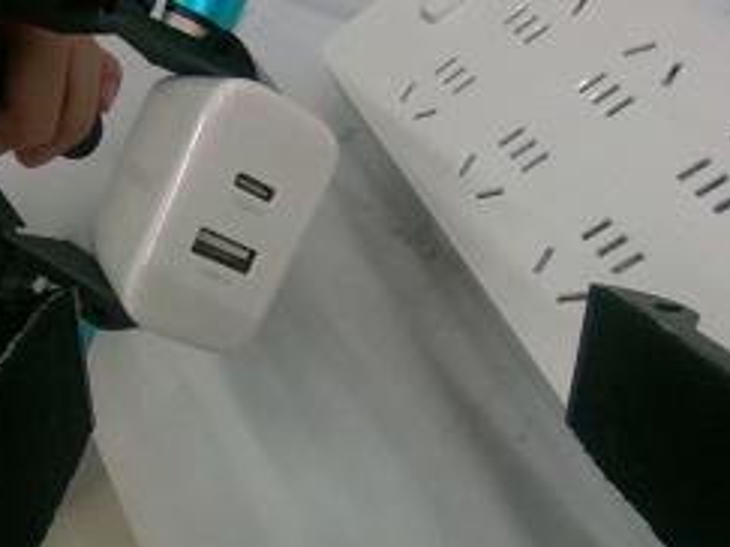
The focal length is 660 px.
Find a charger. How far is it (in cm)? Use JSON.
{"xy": [217, 211], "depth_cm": 11.9}
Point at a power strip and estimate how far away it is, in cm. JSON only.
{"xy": [668, 166], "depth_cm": 16.0}
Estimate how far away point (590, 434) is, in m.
0.11
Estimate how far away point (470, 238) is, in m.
0.18
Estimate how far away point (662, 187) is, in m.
0.16
